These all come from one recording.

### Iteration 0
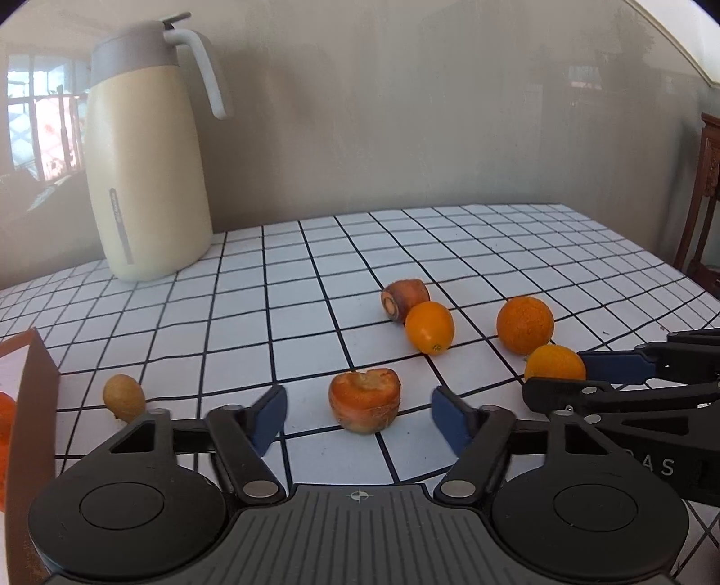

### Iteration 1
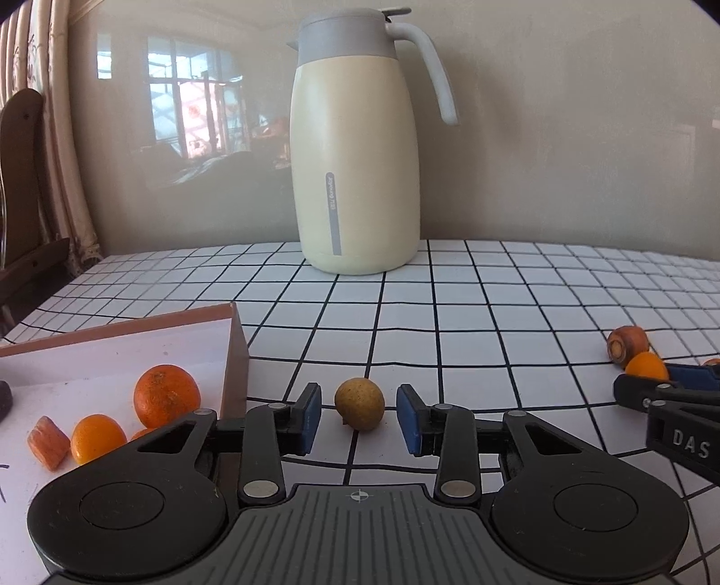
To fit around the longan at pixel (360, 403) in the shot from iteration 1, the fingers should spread 0.025 meters.
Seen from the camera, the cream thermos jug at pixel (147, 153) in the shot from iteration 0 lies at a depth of 0.244 meters.
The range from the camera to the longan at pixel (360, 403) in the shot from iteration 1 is 0.167 meters.
